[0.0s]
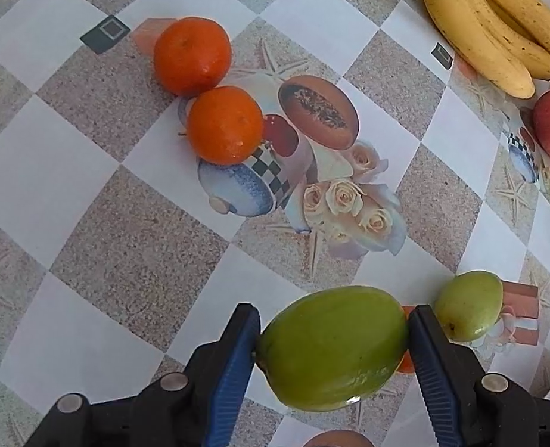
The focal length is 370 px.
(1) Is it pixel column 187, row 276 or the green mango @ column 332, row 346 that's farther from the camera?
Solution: pixel column 187, row 276
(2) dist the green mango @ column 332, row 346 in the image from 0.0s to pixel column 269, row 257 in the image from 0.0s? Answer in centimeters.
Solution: 8.5
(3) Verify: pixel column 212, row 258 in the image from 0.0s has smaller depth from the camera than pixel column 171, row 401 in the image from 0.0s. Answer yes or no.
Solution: No
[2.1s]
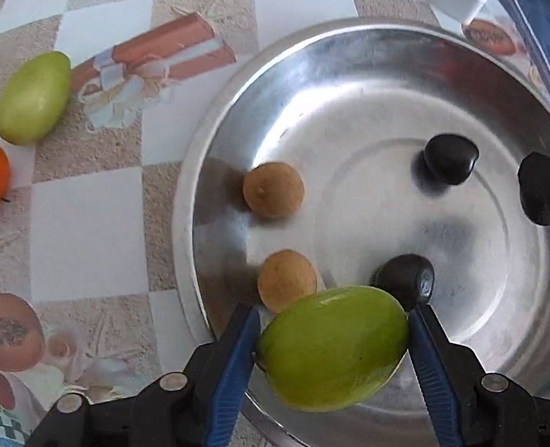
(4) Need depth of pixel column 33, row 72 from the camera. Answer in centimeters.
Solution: 14.2
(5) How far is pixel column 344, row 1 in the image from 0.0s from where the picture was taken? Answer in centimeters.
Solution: 21.9
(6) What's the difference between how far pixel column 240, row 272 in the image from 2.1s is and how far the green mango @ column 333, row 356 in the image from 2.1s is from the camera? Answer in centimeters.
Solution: 5.8
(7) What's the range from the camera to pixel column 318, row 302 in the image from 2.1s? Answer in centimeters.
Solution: 10.6
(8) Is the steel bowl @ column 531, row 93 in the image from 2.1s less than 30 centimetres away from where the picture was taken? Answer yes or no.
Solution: Yes
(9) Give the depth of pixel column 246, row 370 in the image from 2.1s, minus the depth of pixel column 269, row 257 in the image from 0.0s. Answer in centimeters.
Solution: -7.6
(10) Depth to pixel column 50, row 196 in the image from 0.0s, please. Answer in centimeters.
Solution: 14.8
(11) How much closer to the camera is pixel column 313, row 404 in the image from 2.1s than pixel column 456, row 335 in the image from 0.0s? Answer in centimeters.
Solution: 7.7
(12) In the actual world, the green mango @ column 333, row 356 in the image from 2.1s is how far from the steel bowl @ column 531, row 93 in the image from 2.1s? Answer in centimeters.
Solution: 18.9
